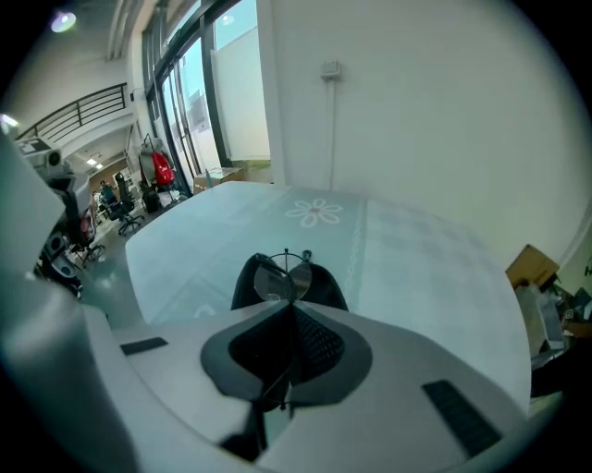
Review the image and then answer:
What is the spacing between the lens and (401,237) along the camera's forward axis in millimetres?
273

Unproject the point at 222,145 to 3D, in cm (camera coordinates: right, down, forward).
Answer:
(-81.9, -101.3, 133.7)

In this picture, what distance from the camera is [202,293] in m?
0.200

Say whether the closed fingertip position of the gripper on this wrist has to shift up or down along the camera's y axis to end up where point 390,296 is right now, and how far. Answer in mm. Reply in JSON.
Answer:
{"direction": "down", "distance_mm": 44}

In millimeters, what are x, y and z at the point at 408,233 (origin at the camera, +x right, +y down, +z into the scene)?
(278, -1, 284)

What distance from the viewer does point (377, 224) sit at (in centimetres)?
31.9

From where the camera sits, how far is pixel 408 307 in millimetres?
162

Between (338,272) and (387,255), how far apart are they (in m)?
0.111

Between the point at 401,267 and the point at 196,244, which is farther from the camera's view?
the point at 196,244

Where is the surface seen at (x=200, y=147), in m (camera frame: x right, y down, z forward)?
(-1.307, -1.208, 1.543)

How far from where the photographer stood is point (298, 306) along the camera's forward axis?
9.7 cm

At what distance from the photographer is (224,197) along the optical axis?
51.5cm

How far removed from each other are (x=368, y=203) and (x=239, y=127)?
57.07 inches

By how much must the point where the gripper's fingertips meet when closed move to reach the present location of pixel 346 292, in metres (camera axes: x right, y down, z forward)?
(0.087, 0.037, 0.090)

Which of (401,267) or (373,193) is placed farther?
(373,193)

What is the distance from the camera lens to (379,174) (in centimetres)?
54.5

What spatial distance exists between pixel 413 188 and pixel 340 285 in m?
0.607

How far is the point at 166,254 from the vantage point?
27.2 centimetres

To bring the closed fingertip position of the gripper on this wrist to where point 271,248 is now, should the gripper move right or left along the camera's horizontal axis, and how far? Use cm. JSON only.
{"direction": "left", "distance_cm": 3.9}

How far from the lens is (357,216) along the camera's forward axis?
34.8cm

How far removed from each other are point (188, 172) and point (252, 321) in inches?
115.40

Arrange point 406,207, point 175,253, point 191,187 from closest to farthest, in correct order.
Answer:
point 175,253 → point 406,207 → point 191,187

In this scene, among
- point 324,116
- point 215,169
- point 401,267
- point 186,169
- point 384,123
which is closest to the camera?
point 401,267

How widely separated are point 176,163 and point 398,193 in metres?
3.219

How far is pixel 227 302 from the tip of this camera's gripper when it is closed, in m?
0.137

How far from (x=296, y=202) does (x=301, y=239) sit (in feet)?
0.566

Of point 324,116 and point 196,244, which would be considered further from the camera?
point 324,116
